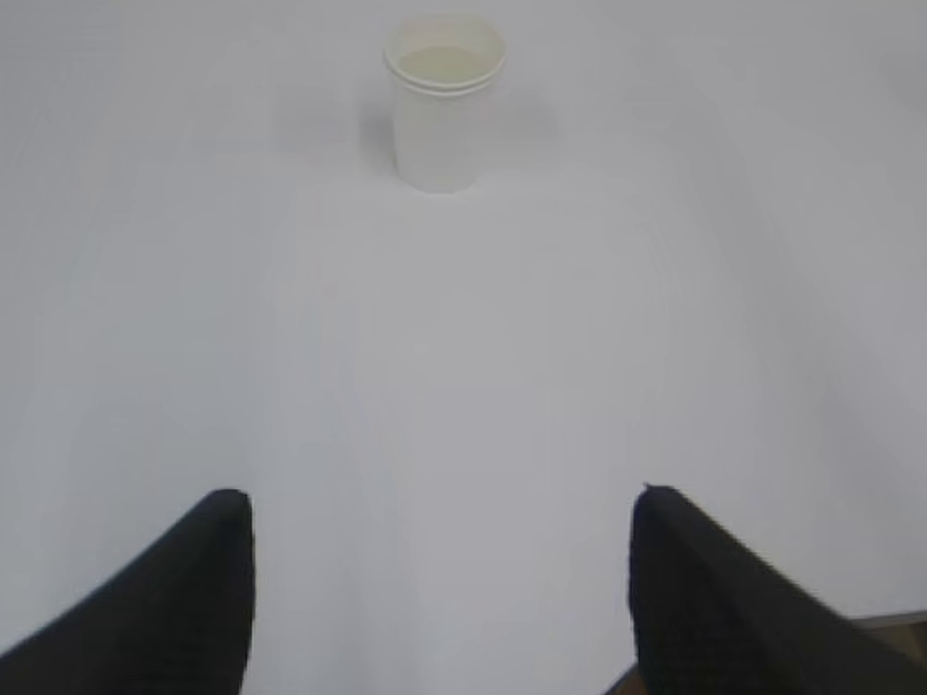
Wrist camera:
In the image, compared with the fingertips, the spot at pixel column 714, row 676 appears lower.
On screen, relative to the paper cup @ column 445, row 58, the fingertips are lower.
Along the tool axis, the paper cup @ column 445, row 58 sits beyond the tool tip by 42.4 centimetres.
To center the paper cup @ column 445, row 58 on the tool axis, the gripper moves 0.5 centimetres right and 5.1 centimetres up.
